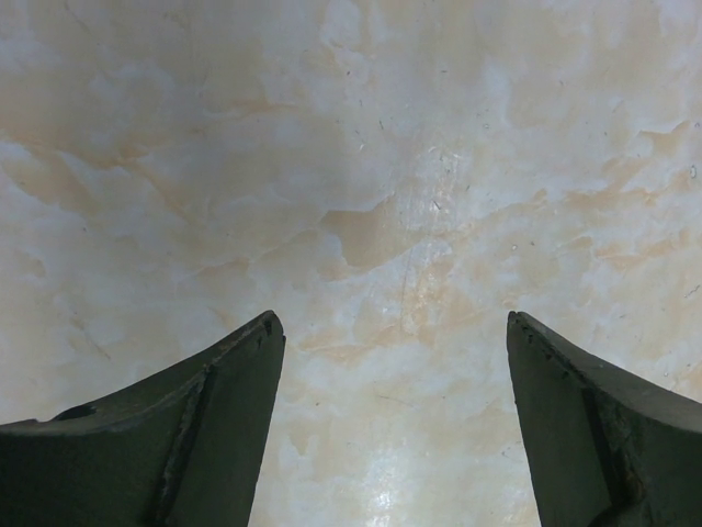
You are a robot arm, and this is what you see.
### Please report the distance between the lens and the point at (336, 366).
Around 8.4 inches.

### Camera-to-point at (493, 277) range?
Around 8.5 inches.

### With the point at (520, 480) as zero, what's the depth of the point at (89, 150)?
Around -3.8 inches.

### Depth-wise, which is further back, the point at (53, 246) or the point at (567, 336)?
The point at (567, 336).

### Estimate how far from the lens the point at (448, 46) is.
Around 7.0 inches.

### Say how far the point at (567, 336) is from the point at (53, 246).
Around 9.0 inches.

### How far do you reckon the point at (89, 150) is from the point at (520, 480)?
Around 10.4 inches.

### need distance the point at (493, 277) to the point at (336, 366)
Around 3.2 inches.

